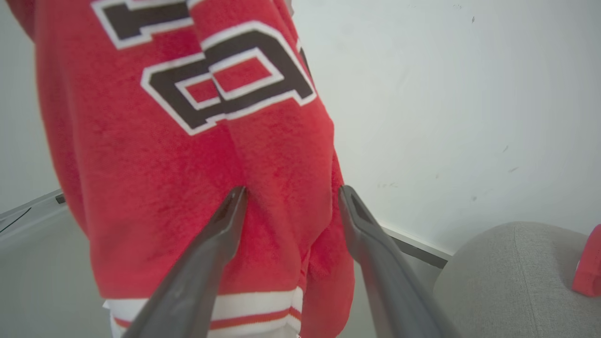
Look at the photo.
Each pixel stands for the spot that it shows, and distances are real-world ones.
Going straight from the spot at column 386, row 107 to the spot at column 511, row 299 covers 17 inches.
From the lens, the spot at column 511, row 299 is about 11 inches away.
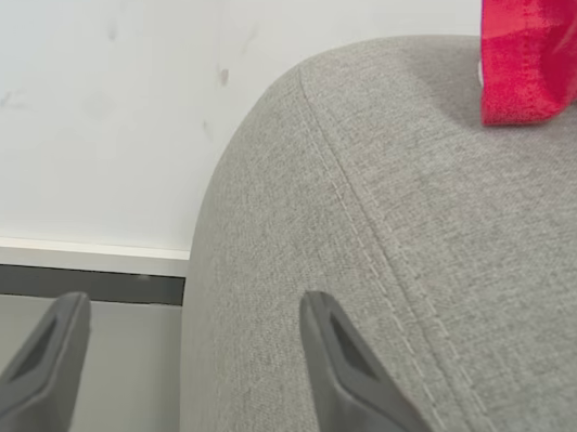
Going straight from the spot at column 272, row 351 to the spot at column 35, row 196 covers 15 inches.
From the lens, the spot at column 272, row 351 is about 6 inches away.
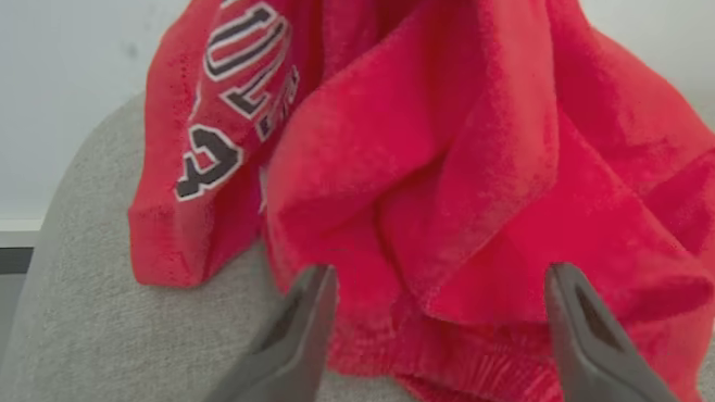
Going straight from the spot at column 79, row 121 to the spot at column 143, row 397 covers 15 inches.
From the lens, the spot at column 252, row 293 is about 7 inches away.
